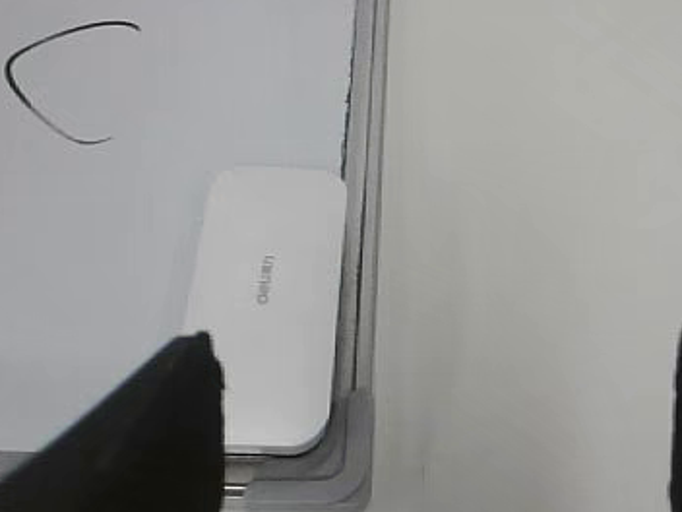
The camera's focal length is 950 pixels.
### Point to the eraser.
<274, 309>

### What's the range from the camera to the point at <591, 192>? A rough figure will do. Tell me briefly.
0.47m.

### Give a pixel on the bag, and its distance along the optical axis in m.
I can't find the bag in this picture.

